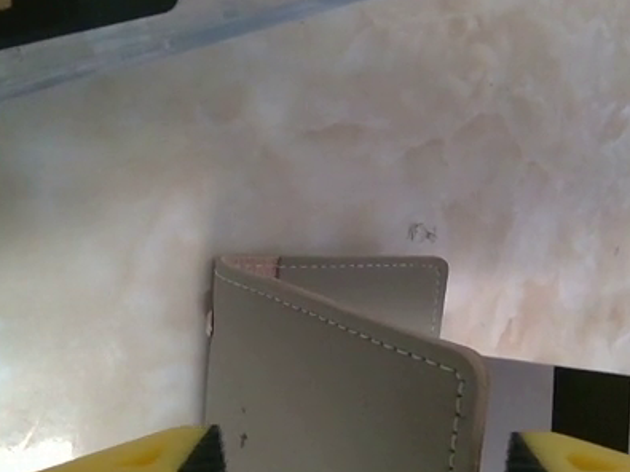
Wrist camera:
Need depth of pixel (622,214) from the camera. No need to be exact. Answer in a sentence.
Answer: Measured from the camera, pixel (622,214) is 12in away.
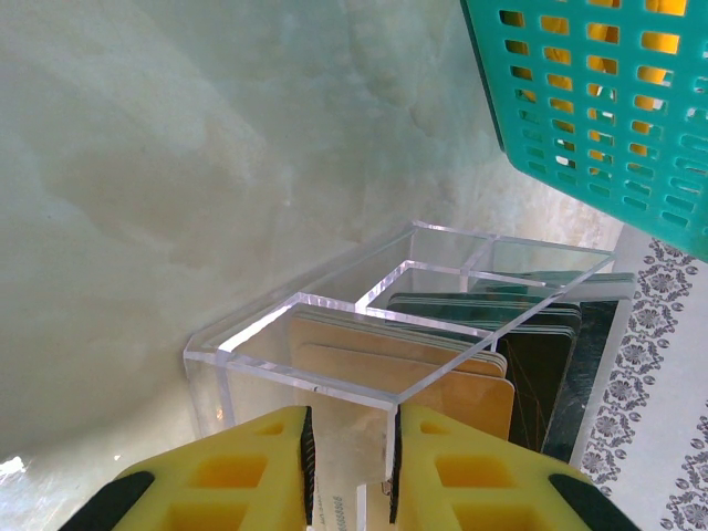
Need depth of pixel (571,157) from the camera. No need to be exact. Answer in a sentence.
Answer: Measured from the camera, pixel (571,157) is 7in away.
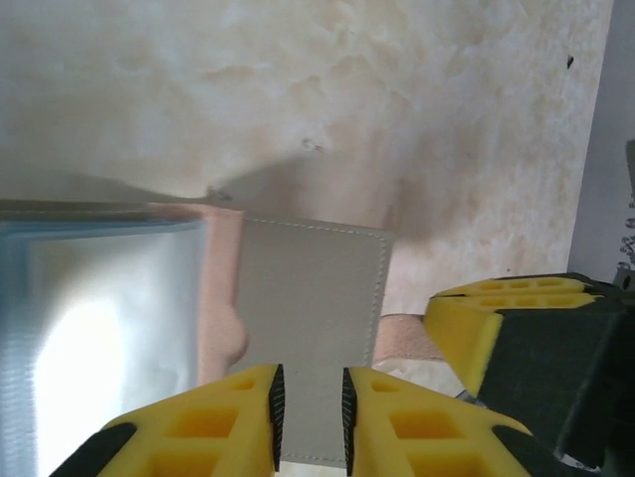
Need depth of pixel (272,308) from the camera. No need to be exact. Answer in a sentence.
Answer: Measured from the camera, pixel (272,308) is 6in away.
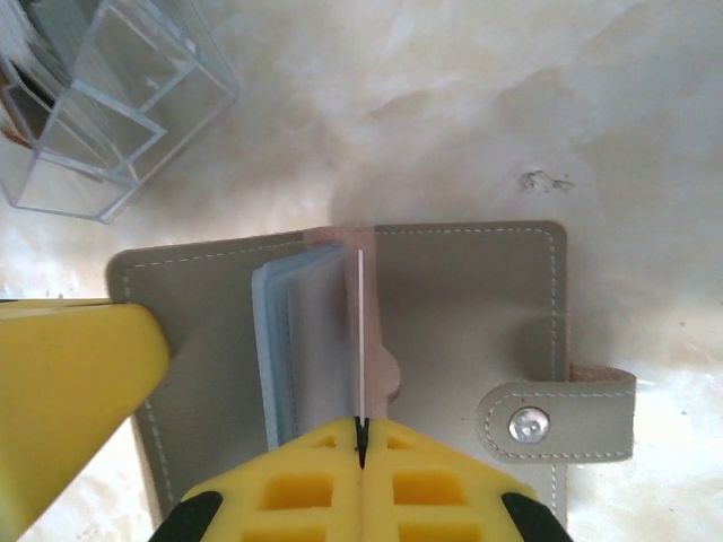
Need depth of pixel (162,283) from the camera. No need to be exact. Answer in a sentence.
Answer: Measured from the camera, pixel (162,283) is 4in away.
